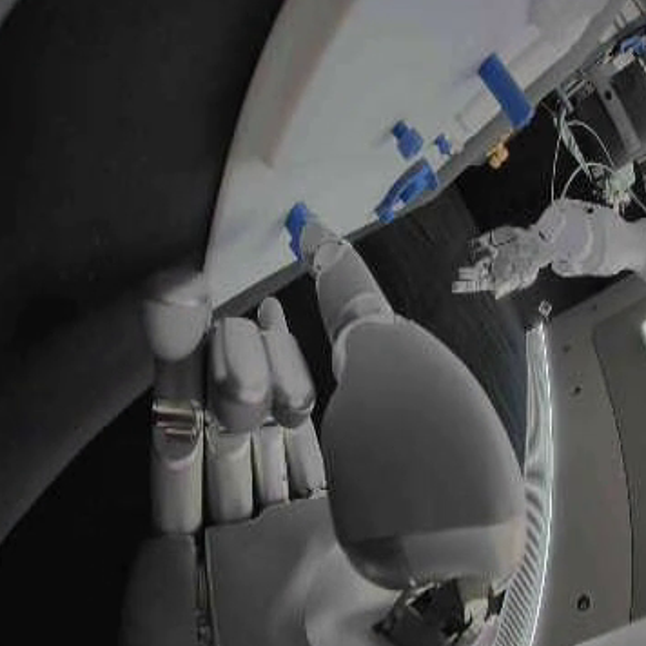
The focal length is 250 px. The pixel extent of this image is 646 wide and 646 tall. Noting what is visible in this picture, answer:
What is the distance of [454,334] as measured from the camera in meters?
1.209

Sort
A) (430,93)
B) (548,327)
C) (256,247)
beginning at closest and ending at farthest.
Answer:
(430,93) → (256,247) → (548,327)

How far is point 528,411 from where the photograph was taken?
1.601 meters

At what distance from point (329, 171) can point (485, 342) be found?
5.533 ft

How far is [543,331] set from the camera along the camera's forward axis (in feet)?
7.173

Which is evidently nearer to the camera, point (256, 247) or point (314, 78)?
point (314, 78)

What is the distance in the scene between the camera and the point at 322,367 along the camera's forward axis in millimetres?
719

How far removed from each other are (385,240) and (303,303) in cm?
59.7

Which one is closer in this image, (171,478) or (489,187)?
(171,478)

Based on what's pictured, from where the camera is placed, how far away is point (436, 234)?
4.981 ft

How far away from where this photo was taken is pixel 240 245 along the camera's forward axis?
0.445 feet

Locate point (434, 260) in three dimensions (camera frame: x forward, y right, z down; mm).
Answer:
(1368, 663, -310)

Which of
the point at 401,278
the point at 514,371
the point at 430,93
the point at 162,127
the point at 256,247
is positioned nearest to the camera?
the point at 162,127

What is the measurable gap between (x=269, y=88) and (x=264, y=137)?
17 mm

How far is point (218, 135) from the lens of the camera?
7.2 cm

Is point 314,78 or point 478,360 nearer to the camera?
point 314,78

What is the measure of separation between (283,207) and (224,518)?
5.10 inches

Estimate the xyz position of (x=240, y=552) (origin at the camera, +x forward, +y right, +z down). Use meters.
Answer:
(0.066, -0.029, 0.062)

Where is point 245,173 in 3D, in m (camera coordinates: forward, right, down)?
(0.089, -0.030, -0.048)

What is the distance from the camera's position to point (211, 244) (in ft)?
0.364

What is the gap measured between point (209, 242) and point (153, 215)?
0.036m

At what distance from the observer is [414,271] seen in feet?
3.904

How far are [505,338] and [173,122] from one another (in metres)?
2.280
